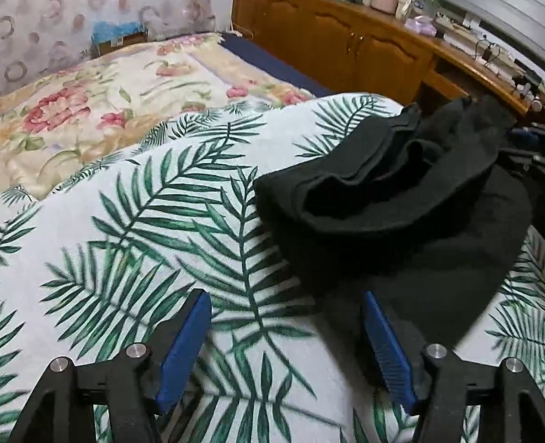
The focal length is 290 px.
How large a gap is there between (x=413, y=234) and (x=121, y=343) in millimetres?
169

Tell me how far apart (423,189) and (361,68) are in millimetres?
1419

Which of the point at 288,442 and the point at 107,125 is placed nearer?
the point at 288,442

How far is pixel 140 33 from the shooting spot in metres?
1.308

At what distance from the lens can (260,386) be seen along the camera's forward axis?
11.7 cm

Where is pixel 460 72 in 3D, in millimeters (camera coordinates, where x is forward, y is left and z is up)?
(1008, -874, 711)

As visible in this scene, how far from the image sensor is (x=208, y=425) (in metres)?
0.102

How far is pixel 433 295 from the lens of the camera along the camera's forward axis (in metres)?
0.135

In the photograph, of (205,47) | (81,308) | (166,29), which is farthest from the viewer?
(166,29)

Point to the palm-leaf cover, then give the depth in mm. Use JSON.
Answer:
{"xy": [118, 265], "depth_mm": 147}

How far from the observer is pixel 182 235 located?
163 millimetres

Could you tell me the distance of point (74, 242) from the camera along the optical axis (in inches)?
5.92

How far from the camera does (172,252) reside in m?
0.156

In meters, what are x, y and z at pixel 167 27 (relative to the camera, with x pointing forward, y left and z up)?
(1.538, 0.737, 1.318)

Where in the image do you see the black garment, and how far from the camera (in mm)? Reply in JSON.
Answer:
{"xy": [395, 209], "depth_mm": 152}

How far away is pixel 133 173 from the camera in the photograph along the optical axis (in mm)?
189

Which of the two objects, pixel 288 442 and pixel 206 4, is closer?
pixel 288 442

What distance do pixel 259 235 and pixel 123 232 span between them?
85mm

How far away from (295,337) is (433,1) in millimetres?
1832
